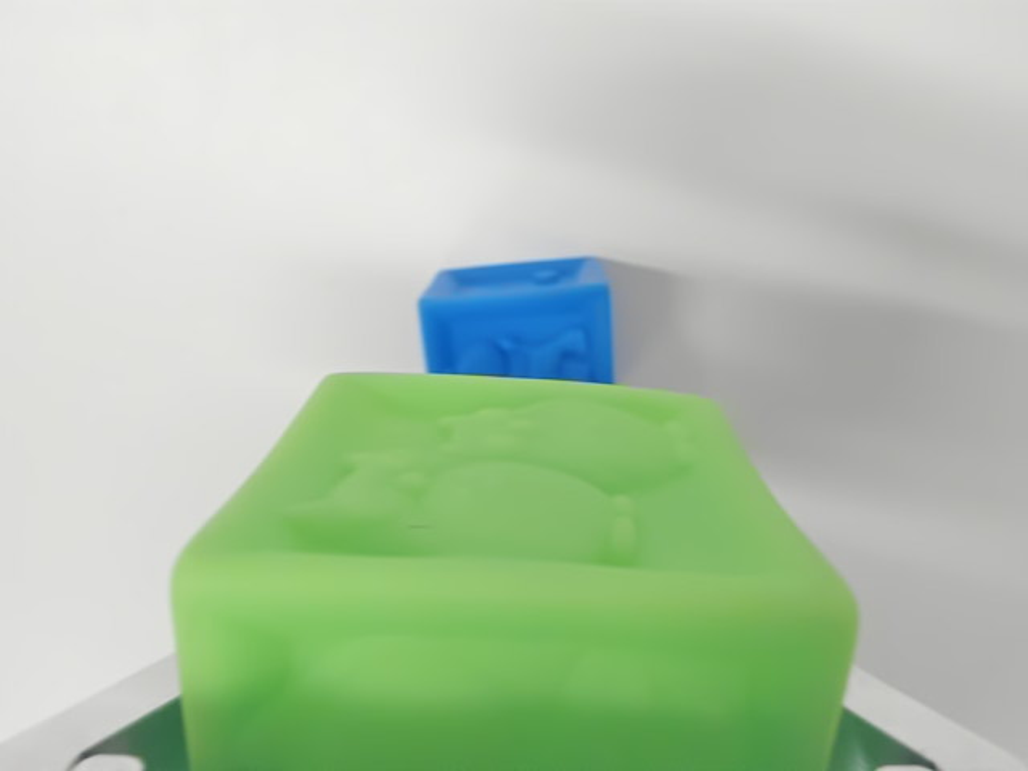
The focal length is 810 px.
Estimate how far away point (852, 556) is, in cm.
30.2
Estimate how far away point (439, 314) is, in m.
0.226
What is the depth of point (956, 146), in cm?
26.0
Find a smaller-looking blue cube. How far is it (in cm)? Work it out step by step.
Position in the image: (519, 320)
Opposite edges: (421, 319), (611, 319)
Size in the image = 611 − 421 = 190 px
Real size ≈ 5.3 cm
Distance = focal length × real size / size in the image = 810 × 5.3 / 190 = 22.6 cm
